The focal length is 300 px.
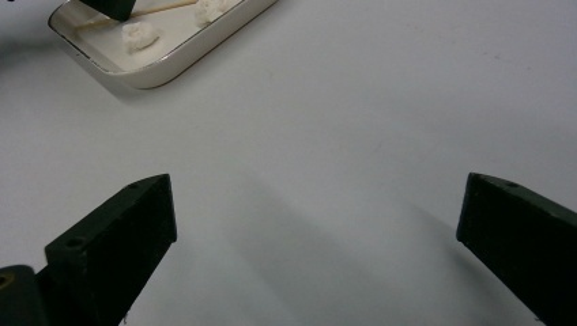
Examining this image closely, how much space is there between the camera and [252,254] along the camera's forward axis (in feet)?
0.37

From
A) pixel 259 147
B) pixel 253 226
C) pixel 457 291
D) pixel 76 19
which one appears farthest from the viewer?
pixel 76 19

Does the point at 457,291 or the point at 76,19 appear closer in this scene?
the point at 457,291

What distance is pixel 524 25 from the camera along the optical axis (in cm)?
15.6

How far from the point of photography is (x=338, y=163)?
0.423 ft

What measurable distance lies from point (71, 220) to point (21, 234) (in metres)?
0.03

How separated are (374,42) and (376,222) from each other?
11.0cm

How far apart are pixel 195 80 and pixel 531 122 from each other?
0.564 ft

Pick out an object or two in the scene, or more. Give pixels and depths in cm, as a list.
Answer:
- tray [177, 61]: 17.6 cm

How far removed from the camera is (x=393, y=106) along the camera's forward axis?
141 millimetres

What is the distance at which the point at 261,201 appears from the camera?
0.411 feet

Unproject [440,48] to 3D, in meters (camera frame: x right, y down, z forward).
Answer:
(0.082, -0.061, 0.158)

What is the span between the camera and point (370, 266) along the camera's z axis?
0.337 ft

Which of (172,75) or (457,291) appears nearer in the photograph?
(457,291)

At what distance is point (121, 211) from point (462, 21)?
0.19 meters

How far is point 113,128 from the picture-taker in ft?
0.56

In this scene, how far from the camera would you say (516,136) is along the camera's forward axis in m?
0.12

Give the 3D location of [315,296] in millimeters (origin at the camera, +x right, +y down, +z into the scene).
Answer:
(9, 46, 101)
